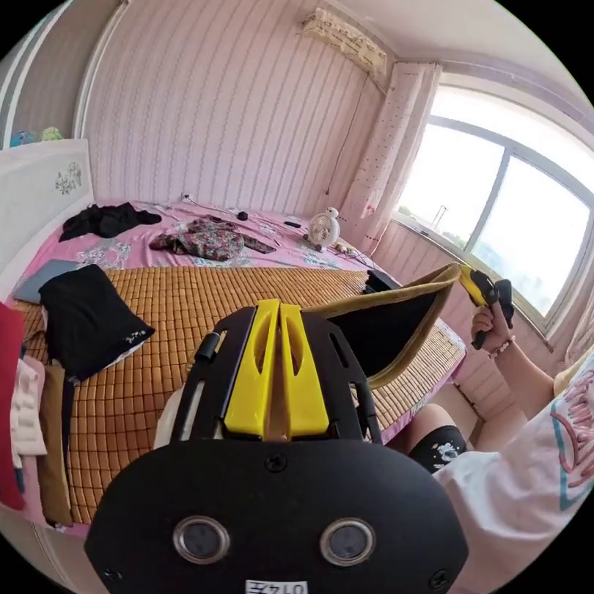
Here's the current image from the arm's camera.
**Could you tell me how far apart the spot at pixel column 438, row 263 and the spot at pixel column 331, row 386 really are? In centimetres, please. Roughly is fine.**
~184 centimetres

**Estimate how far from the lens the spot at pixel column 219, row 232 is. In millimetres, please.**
~934 millimetres

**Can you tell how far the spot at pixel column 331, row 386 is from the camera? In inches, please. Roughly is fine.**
~3 inches

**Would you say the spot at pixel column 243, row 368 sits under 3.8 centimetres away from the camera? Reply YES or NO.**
NO

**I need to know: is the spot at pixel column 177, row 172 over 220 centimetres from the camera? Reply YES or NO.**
NO

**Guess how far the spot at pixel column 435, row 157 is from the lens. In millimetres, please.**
~1441 millimetres

